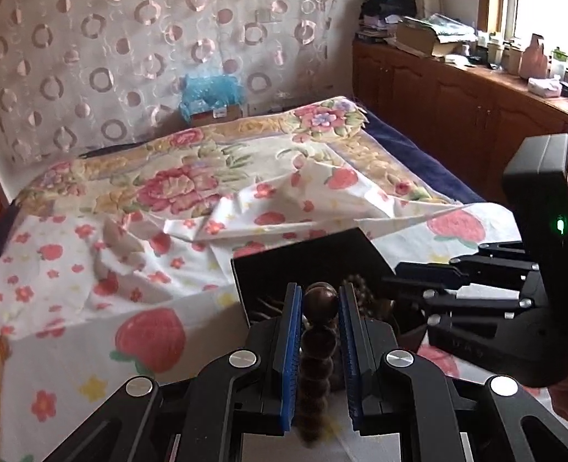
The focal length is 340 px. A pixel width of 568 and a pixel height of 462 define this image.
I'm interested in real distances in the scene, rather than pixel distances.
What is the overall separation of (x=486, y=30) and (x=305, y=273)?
75.15 inches

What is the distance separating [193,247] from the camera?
0.81 metres

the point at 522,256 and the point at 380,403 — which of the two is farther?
the point at 522,256

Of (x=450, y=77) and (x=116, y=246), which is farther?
(x=450, y=77)

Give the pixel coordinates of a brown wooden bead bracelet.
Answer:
[319,358]

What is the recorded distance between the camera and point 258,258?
1.008ft

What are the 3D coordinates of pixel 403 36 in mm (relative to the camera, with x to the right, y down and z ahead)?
(645, -1076, 1568)

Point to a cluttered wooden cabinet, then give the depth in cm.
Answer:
(514, 99), 106.8 cm

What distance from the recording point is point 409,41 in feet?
5.04

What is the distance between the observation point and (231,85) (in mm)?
1856

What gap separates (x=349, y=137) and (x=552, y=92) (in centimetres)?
89.0

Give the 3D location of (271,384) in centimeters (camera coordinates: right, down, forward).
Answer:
(-0.4, 3.7, 7.6)

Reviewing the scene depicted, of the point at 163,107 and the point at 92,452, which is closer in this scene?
the point at 92,452

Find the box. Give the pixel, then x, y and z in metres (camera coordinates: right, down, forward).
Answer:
(305, 259), at (0.020, 0.027, 0.319)

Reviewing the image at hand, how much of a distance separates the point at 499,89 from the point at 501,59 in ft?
1.44

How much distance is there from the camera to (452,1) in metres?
1.51

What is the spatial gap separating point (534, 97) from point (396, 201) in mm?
860

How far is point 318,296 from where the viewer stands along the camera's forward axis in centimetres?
11.6

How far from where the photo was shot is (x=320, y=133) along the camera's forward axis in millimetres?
1273

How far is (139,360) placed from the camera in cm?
28.5
